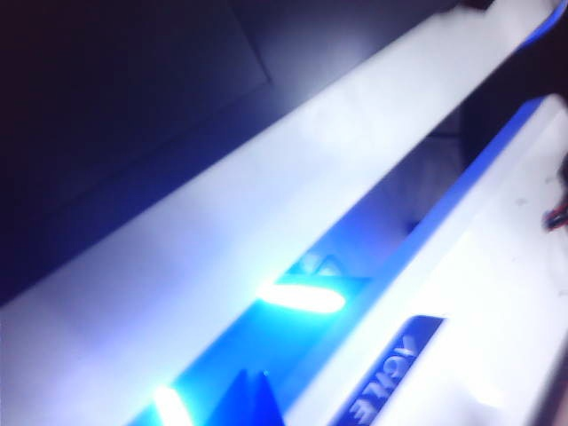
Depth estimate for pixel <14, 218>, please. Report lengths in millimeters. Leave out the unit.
92
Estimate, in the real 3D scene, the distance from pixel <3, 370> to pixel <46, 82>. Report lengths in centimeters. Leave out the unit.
6.7
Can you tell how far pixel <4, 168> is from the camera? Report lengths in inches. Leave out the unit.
3.5
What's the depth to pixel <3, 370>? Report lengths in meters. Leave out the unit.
0.092
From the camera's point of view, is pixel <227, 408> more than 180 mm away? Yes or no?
no
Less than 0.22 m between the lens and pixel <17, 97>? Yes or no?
yes
